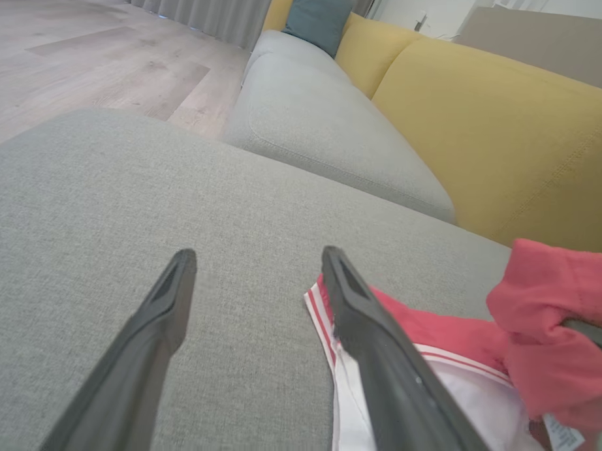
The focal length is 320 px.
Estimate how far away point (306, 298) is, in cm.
26.2
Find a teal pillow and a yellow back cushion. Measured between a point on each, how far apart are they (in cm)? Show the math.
Teal pillow: pixel (319, 12), depth ≈ 237.6 cm
Yellow back cushion: pixel (546, 153), depth ≈ 62.9 cm
Offset across the image ≈ 149.4 cm
Depth offset = 237.6 - 62.9 = 174.7 cm
Total distance = √(offset across the image² + depth offset²) = √(149.4² + 174.7²) = 229.9 cm
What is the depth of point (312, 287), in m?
0.264
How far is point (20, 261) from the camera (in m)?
0.215
